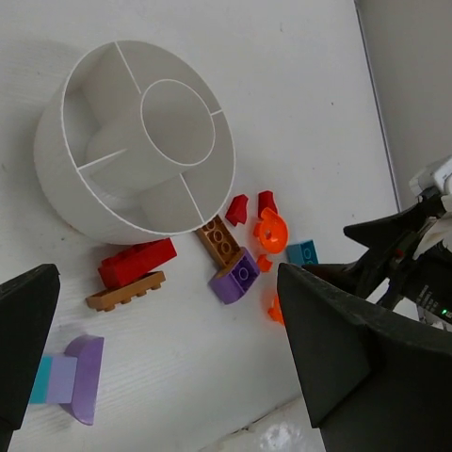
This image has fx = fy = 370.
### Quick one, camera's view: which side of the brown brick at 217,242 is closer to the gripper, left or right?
Left.

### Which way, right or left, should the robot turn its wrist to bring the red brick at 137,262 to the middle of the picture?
Left.

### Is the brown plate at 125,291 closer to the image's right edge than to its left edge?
No.

